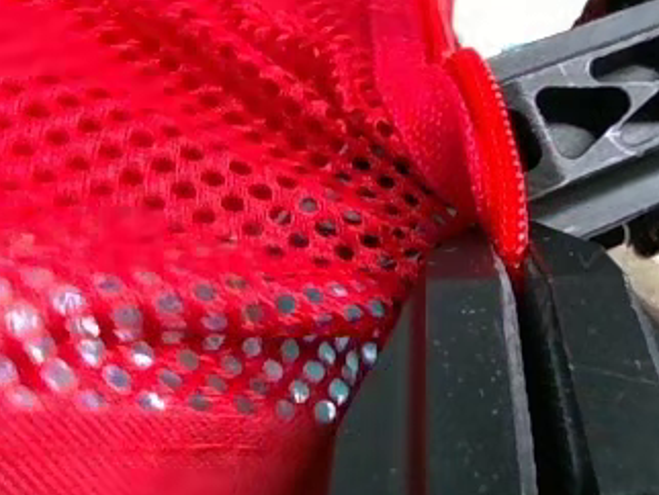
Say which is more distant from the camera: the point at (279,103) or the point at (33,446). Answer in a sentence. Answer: In this photo, of the point at (279,103) and the point at (33,446), the more distant one is the point at (279,103).
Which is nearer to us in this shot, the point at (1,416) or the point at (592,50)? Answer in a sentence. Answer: Of the two, the point at (1,416) and the point at (592,50), the one nearest the camera is the point at (1,416).
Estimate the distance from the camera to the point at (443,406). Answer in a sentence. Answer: The scene depth at the point at (443,406) is 0.062 m.
